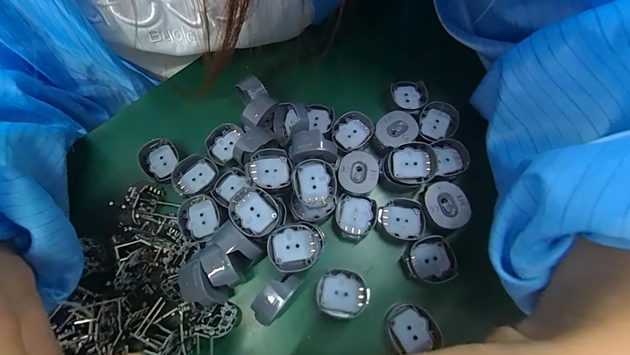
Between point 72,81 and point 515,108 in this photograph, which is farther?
point 72,81

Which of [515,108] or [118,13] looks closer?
[515,108]

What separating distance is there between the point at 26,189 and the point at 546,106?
23.0cm

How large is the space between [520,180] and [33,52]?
0.931ft

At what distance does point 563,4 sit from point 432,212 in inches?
4.57

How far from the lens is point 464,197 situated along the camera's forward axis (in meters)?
0.17

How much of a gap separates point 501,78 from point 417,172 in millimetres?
64

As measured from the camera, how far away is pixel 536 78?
0.13 meters

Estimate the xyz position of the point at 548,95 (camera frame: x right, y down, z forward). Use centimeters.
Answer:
(10.6, -3.7, 12.7)

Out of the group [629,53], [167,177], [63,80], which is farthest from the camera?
[63,80]

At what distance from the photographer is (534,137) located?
137 millimetres

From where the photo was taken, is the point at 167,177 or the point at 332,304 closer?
the point at 332,304

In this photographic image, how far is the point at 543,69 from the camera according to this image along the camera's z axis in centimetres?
12.5

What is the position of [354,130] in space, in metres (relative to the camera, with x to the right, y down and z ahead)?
(0.027, -0.032, 0.191)

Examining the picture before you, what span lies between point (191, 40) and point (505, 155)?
20.4 cm

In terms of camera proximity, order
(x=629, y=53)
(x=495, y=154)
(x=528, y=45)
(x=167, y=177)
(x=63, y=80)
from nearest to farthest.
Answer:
(x=629, y=53)
(x=528, y=45)
(x=495, y=154)
(x=167, y=177)
(x=63, y=80)

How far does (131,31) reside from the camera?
0.589ft

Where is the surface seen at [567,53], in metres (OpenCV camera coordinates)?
(0.104, -0.051, 0.115)

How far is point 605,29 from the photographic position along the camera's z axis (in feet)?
0.34

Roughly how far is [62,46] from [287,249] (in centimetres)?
20.2

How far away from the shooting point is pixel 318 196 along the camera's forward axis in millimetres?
167

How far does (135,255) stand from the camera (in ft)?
0.51

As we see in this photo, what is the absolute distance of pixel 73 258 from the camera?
135 millimetres
